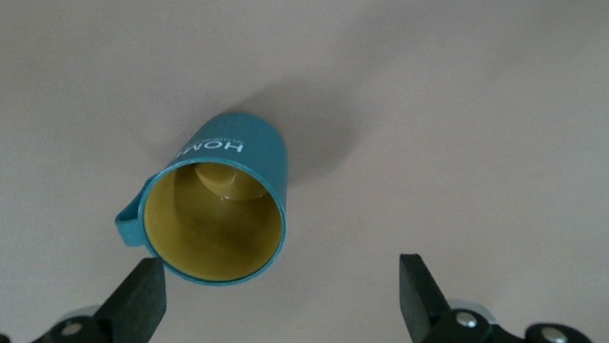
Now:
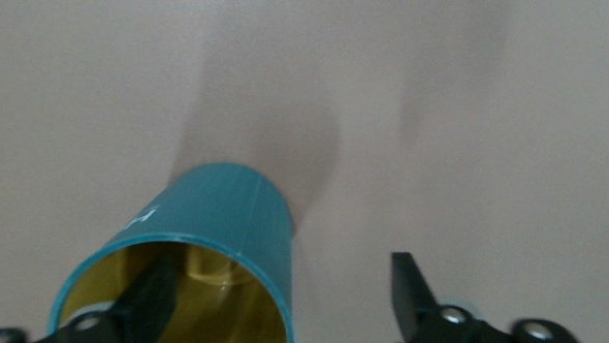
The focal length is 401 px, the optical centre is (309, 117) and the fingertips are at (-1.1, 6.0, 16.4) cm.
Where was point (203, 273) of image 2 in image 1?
[210, 179]
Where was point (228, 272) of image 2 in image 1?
[233, 188]
